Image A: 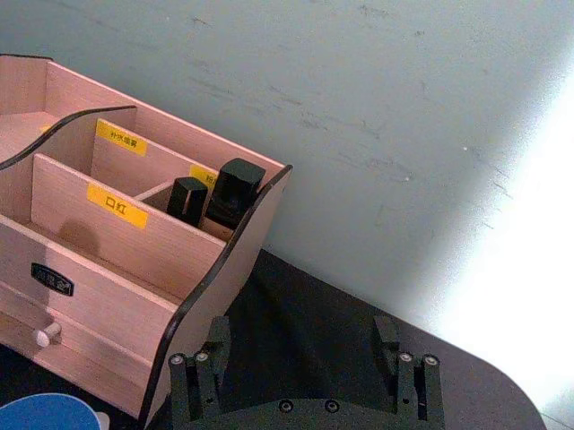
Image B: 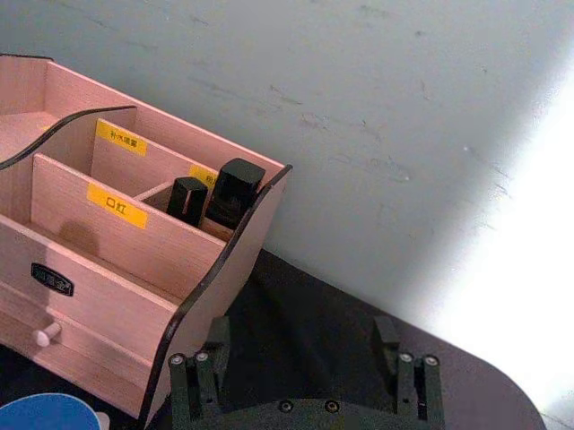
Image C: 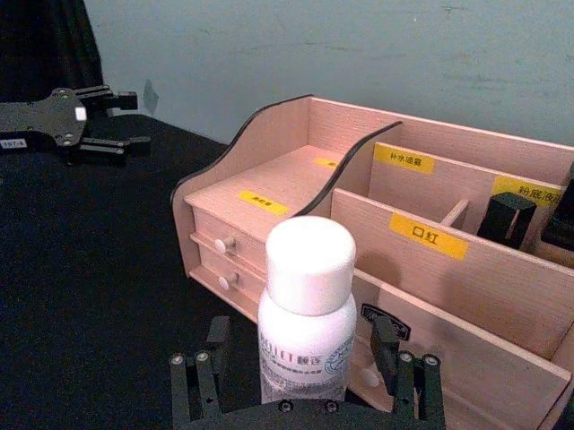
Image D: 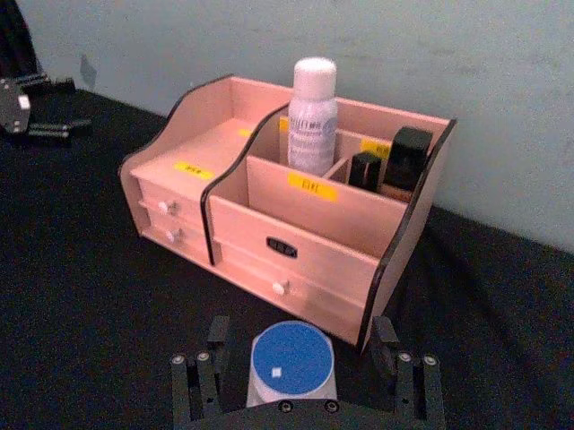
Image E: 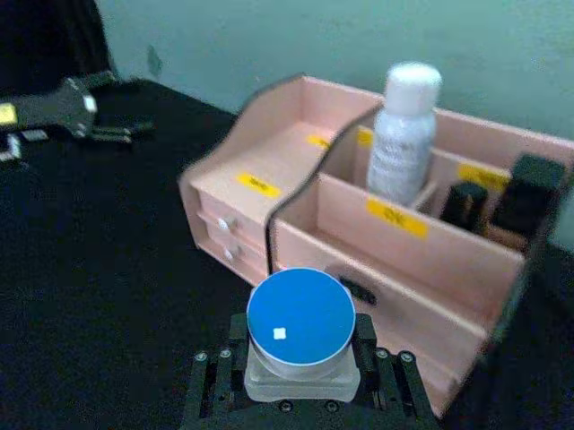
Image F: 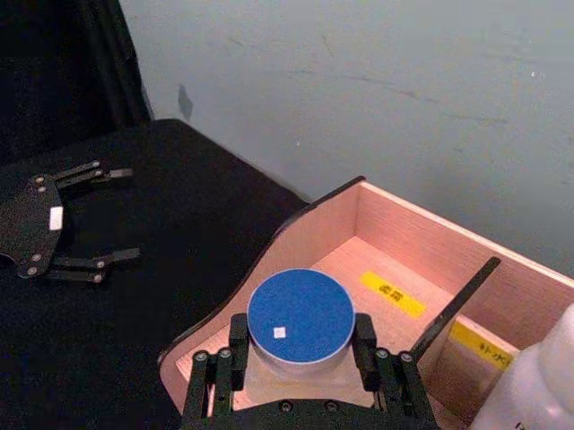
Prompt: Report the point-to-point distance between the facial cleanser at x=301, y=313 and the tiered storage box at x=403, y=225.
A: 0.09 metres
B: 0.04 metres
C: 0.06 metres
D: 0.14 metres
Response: D

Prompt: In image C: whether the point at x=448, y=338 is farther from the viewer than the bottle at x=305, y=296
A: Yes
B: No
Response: A

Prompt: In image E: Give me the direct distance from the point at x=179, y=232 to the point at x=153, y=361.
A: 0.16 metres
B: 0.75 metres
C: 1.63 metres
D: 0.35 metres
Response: A

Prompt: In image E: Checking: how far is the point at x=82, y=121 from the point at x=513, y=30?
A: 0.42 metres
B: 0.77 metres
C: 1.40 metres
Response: A

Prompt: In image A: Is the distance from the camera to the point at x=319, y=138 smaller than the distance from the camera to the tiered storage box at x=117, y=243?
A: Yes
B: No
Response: B

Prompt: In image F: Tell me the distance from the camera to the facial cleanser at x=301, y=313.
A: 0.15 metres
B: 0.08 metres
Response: A

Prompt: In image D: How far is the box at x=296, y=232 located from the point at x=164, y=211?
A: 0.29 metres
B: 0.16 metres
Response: B

